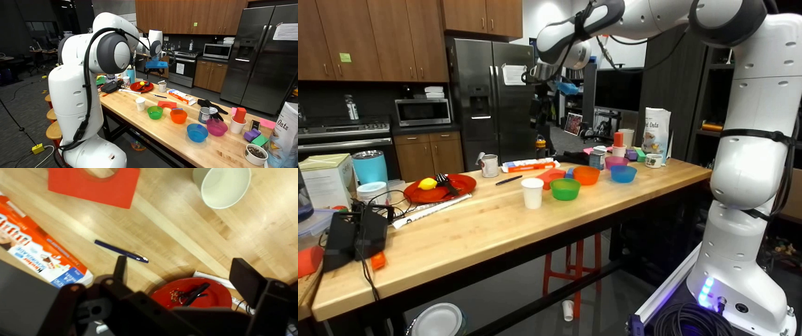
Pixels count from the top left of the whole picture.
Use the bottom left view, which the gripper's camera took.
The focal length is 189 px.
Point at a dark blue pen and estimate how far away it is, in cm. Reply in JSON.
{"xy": [121, 251], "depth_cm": 45.6}
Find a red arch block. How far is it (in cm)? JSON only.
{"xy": [90, 188], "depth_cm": 34.6}
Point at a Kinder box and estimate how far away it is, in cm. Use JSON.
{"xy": [36, 245], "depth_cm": 41.6}
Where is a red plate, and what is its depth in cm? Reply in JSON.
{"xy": [221, 290], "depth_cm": 53.6}
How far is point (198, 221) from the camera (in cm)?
43.3
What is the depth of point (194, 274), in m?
0.518
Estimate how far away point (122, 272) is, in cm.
12.6
